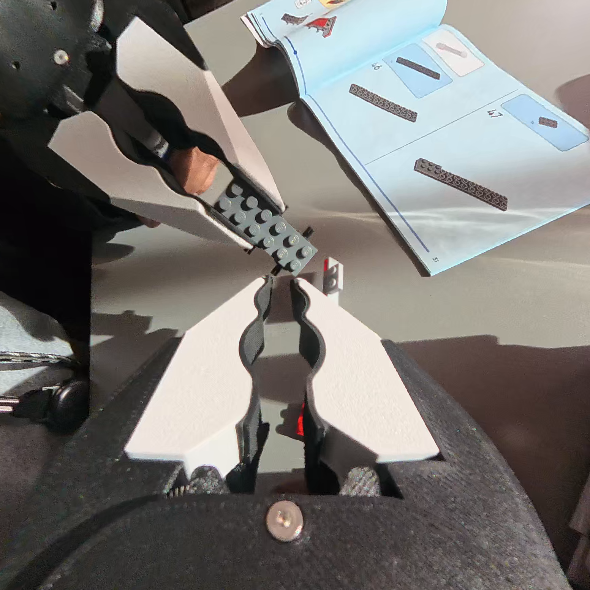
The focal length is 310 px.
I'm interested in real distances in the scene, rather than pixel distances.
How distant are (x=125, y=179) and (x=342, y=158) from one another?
0.510ft

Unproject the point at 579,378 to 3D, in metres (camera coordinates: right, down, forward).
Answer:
(0.128, 0.039, 0.141)

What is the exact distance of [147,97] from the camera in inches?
5.44

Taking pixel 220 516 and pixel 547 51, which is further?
pixel 547 51

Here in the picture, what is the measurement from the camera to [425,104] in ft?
0.770

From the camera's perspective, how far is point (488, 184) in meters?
0.195

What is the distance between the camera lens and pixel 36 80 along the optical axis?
138 mm

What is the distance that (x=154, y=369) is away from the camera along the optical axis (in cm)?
8.1

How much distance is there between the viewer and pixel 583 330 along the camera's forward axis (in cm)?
14.9

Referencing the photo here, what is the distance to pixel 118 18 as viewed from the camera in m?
0.138

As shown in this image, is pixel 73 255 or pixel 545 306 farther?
pixel 73 255

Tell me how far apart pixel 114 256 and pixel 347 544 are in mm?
257

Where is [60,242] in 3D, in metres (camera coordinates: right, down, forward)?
(-0.198, -0.043, 0.254)

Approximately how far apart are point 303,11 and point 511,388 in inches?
15.43

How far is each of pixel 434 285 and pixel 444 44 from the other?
0.209m

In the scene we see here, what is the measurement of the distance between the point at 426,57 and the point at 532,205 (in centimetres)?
15.3

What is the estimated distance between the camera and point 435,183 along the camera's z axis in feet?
0.667

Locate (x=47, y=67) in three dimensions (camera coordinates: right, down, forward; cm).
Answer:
(-11.0, -10.0, 13.7)

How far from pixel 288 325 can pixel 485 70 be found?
0.235 m

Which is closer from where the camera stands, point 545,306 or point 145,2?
point 145,2

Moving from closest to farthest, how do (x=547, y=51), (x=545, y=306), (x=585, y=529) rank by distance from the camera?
(x=585, y=529) → (x=545, y=306) → (x=547, y=51)

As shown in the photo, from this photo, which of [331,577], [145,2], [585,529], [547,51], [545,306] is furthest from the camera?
[547,51]

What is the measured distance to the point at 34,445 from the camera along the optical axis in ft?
0.537
